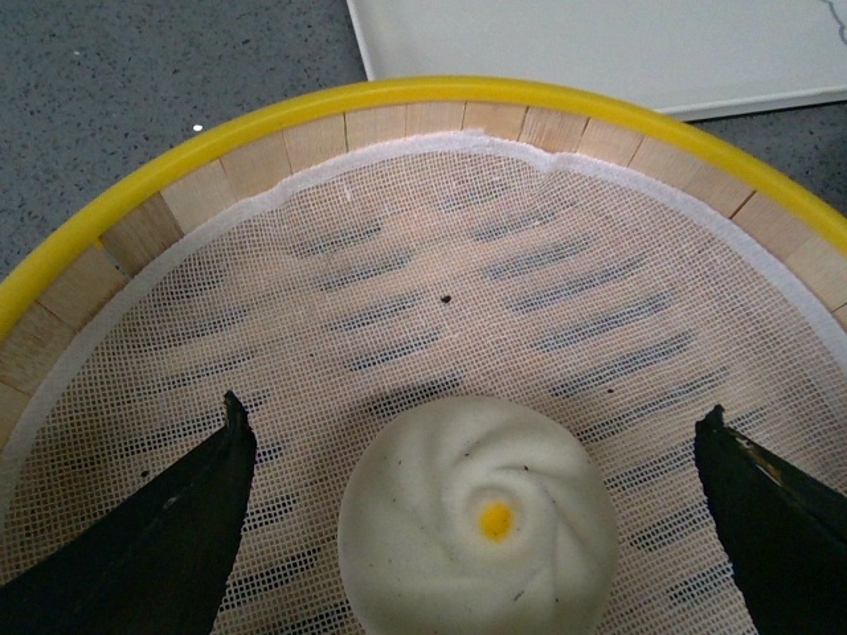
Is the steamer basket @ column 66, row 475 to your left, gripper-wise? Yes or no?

Yes

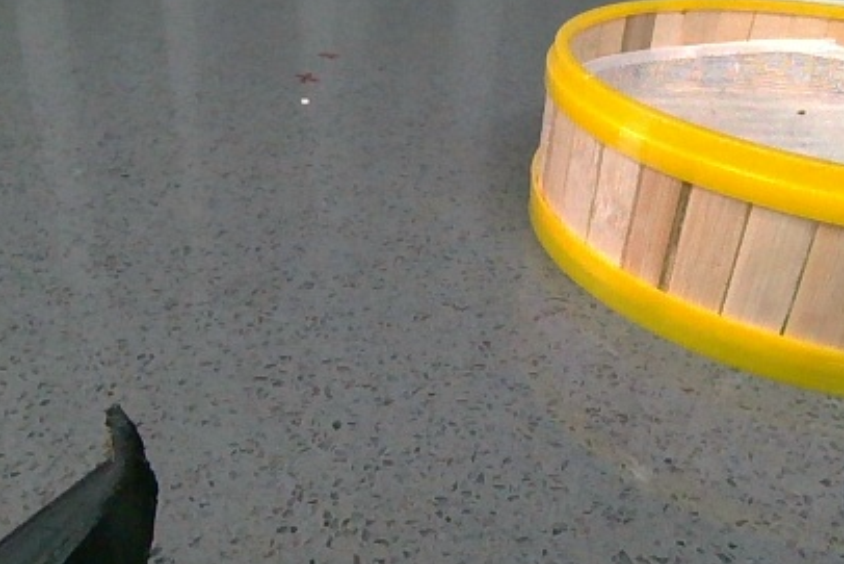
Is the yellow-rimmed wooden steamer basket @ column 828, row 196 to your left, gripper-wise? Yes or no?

No

